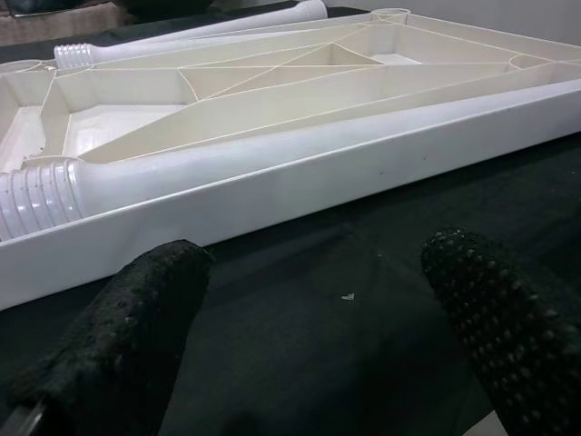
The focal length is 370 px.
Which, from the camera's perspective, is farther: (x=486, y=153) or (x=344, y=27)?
(x=344, y=27)

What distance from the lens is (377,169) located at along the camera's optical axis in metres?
0.21

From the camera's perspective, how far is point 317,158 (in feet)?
0.61

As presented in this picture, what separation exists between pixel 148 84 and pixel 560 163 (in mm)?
354

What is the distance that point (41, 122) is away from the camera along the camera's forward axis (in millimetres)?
265

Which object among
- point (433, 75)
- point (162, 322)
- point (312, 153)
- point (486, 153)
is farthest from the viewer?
point (433, 75)

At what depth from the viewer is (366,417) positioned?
0.422ft

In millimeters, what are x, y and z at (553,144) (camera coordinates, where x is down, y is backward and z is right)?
(-56, -280, 195)

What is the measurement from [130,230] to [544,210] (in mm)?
223

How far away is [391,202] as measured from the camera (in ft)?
0.74

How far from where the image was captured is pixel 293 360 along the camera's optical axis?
5.71 inches

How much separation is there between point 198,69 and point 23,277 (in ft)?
0.85

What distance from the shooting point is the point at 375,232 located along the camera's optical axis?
0.21 meters

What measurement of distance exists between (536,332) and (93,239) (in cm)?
15.7

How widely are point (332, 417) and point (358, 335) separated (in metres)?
0.04

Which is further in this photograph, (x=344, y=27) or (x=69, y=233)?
(x=344, y=27)

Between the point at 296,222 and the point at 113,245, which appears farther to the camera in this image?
the point at 296,222

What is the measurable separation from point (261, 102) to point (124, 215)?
16.1cm

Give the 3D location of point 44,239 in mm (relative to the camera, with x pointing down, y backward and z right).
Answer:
(8, -146, -98)

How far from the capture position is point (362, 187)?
0.688ft

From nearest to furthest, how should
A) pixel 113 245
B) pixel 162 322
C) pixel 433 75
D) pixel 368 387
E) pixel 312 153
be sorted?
pixel 162 322 → pixel 368 387 → pixel 113 245 → pixel 312 153 → pixel 433 75

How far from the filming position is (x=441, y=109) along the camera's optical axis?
229 millimetres

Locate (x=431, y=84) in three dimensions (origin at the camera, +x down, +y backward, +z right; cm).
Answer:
(-11.4, -31.6, 11.6)
